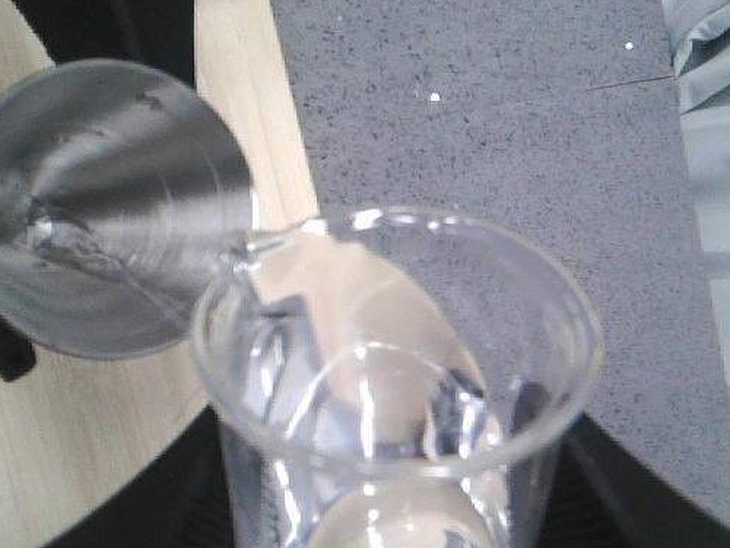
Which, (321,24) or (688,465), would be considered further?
(688,465)

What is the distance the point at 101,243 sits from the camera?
0.420 ft

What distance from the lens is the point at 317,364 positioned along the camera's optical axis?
0.324 ft

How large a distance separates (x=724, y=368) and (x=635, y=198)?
0.162m

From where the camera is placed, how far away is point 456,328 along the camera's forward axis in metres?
0.104

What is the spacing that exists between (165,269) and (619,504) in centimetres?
8.7

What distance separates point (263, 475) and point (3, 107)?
65mm

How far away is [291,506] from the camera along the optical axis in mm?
77

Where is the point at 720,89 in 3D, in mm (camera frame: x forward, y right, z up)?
(476, 242, 125)

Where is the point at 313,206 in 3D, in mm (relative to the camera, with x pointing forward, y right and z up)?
(305, -22, 29)

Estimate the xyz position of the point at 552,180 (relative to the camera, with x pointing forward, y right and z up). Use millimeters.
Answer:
(423, 113, 56)

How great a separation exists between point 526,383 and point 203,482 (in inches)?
1.80

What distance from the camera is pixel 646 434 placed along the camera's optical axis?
0.469 meters

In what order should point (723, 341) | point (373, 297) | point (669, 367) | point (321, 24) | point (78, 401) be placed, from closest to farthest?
1. point (373, 297)
2. point (78, 401)
3. point (321, 24)
4. point (669, 367)
5. point (723, 341)

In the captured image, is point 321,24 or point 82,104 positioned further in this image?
point 321,24

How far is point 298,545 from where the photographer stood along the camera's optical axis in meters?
0.080

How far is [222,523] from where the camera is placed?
0.097 metres

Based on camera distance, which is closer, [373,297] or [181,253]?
[373,297]

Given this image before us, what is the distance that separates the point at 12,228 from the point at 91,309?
1.8 cm

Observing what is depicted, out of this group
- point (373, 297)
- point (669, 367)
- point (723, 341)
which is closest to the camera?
point (373, 297)

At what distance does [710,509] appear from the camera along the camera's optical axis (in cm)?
51.1

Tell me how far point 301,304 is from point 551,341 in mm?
37

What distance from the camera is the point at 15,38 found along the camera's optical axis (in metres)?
0.241
